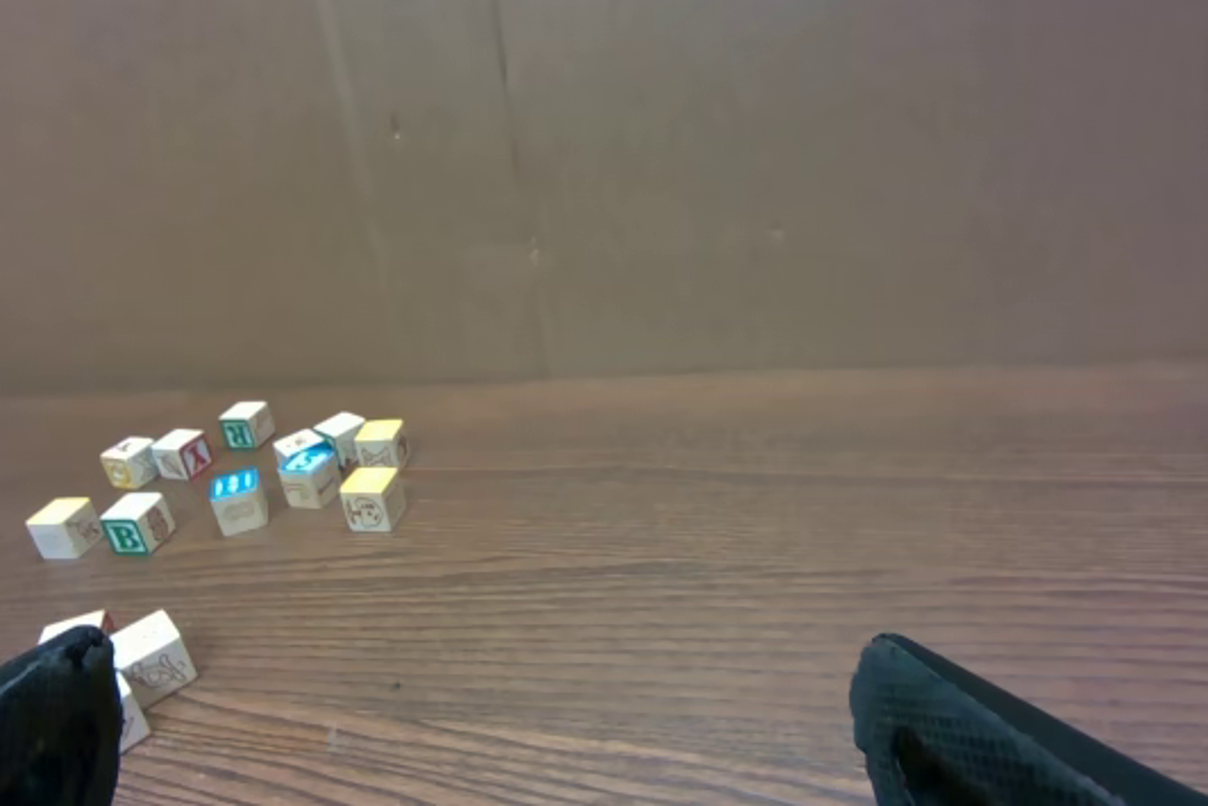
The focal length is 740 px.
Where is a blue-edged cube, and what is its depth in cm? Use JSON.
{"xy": [239, 493], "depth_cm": 49.3}
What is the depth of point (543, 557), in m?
0.422
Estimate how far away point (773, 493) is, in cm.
44.3
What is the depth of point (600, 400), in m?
0.601
